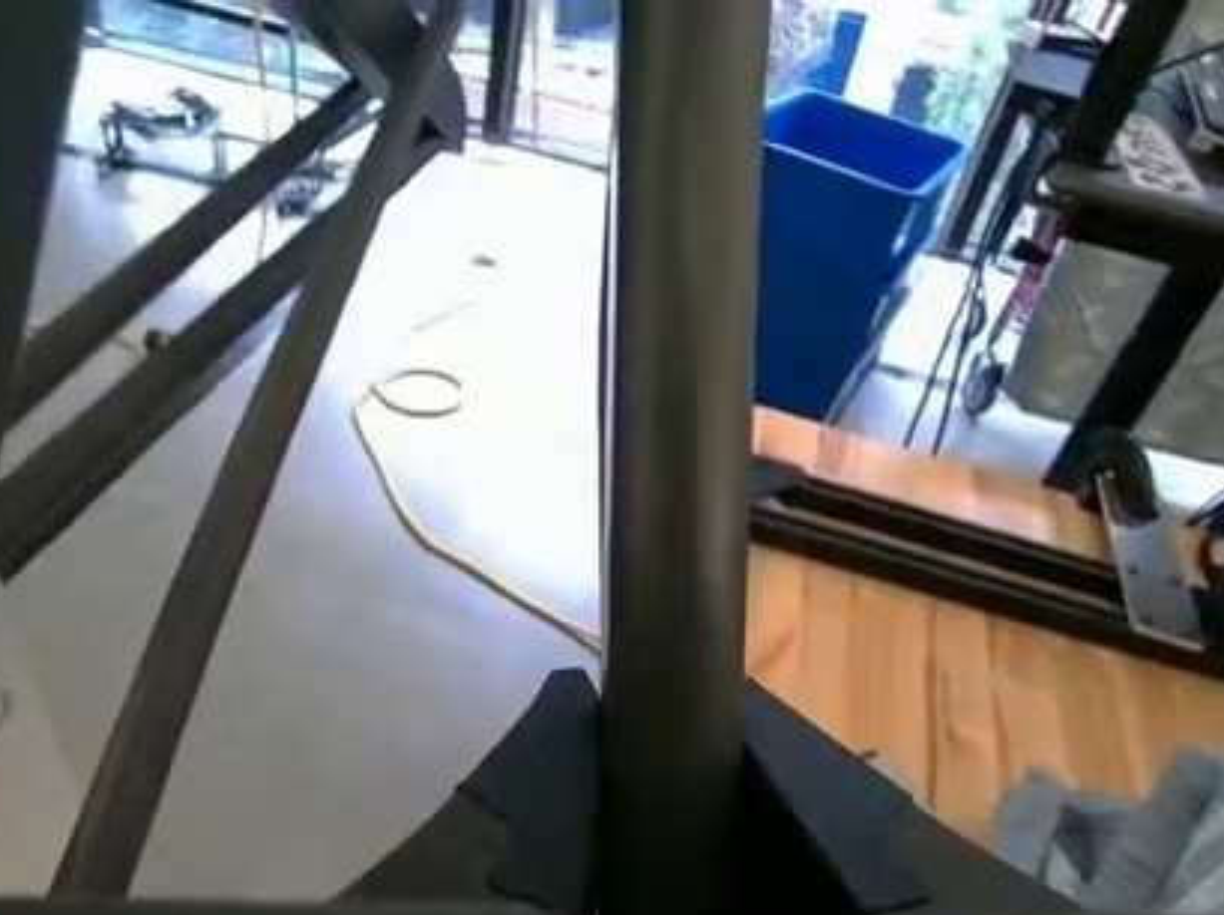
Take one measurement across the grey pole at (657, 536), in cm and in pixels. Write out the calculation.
Physical size ~ 1.2 cm
Edges: (605, 535), (746, 540)
Size in the image = sqrt((746 - 605)**2 + (540 - 535)**2) = 141 px
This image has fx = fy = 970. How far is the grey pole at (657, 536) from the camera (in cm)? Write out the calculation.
Distance = focal length * physical size / size in the image = 970 * 1.2 / 141 = 8.3 cm
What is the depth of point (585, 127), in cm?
314.3
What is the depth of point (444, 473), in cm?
200.5
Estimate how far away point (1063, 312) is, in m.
2.166
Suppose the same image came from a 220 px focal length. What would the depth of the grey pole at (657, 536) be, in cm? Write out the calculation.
Distance = focal length * physical size / size in the image = 220 * 1.2 / 141 = 1.9 cm
